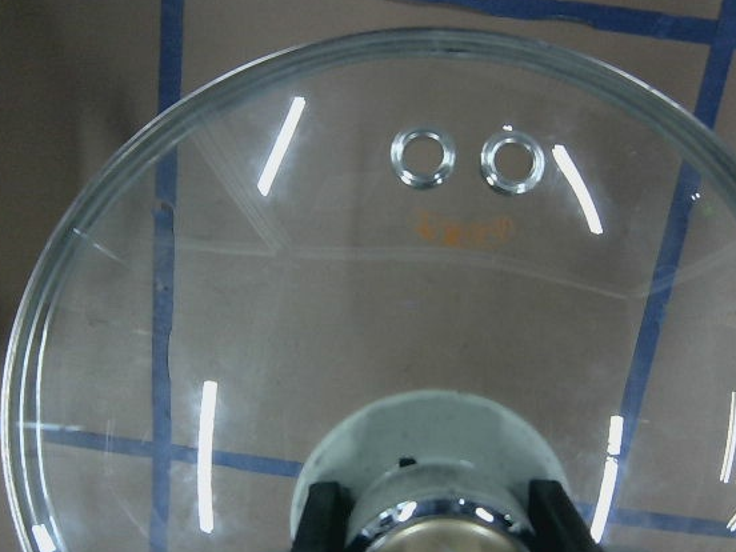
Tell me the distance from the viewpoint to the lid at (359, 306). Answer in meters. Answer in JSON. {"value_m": 0.301}
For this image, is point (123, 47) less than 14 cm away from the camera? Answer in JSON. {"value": false}
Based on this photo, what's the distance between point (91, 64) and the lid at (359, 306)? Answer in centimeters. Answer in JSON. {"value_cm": 16.3}
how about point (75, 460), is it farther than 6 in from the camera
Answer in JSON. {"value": true}
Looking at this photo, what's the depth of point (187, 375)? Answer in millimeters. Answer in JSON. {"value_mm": 315}
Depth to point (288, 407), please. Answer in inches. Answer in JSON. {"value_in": 12.5}
